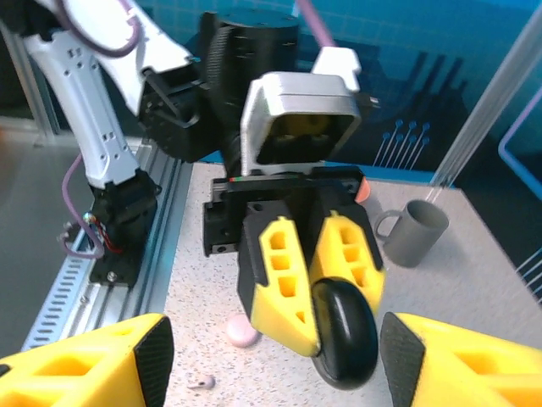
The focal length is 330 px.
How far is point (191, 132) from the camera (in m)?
0.28
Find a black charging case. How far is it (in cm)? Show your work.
Position in the image: (345, 333)
Edge pixels: (344, 281), (346, 389)
Size in pixels = sqrt((346 - 344)**2 + (389 - 281)**2) = 108 px
Physical size ~ 4.4 cm
Distance from the camera = focal length * physical size / size in pixels = 330 * 4.4 / 108 = 13.4 cm
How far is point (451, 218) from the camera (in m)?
0.79
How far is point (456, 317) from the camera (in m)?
0.59
